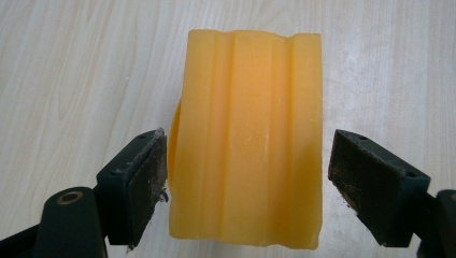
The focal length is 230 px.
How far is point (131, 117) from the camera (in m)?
0.210
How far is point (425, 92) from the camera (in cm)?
19.9
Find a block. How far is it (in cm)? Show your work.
Pixel: (250, 145)
Edge pixels: (245, 30), (245, 244)
Apparent span = 244 - 30 = 214 px
Physical span ≈ 10.7 cm
Depth = focal length × physical span / apparent span = 230 × 10.7 / 214 = 11.5 cm
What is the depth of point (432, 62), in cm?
20.3
